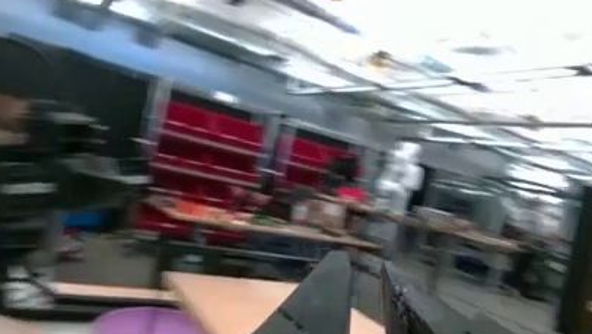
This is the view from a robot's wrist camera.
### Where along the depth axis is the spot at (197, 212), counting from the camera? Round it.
approx. 3.2 m

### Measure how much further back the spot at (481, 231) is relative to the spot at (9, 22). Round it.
approx. 1.1 m

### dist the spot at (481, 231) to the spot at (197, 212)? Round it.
approx. 3.6 m

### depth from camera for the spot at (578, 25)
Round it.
approx. 3.6 m

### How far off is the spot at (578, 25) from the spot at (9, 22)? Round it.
approx. 4.7 m

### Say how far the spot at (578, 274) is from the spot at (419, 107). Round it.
approx. 2.4 m

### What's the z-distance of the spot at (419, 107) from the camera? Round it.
approx. 5.4 m

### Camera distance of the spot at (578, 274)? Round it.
approx. 3.8 m

